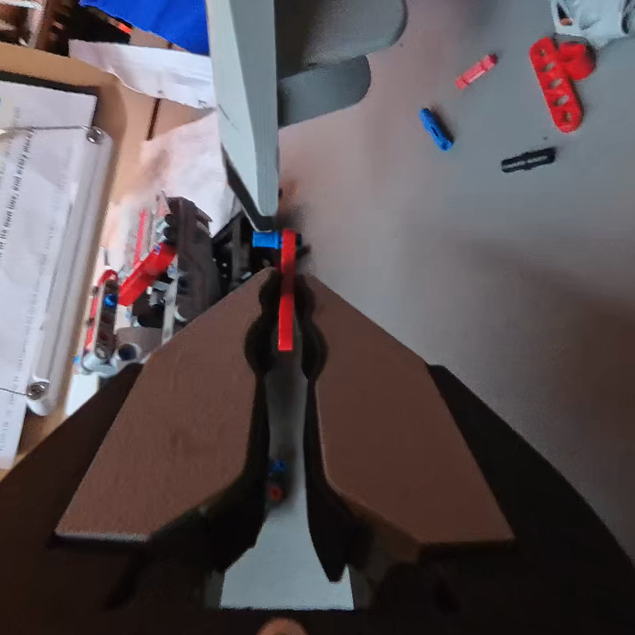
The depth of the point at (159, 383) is 88 millimeters.
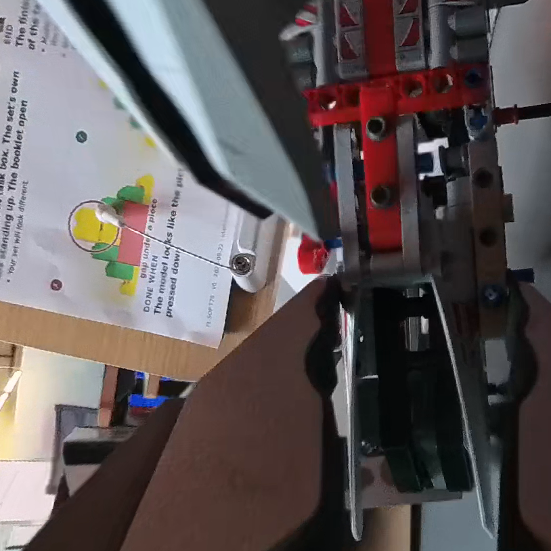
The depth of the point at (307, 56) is 158 millimeters.
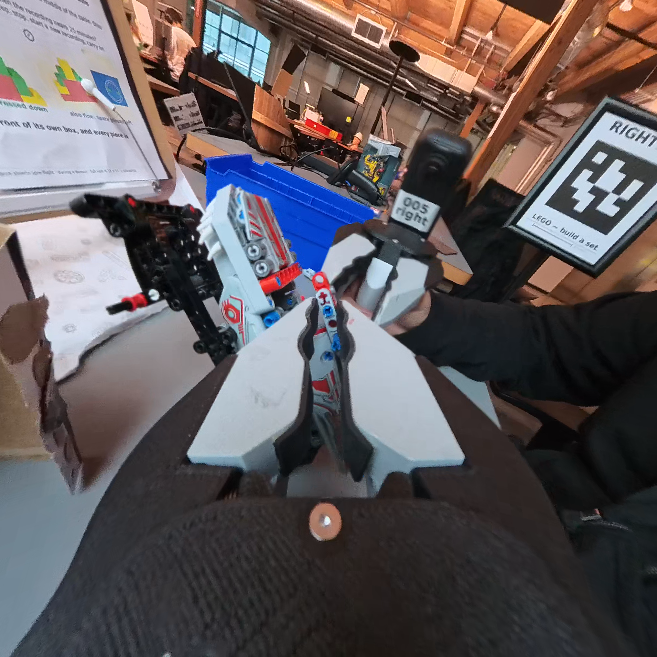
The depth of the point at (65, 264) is 242 millimeters.
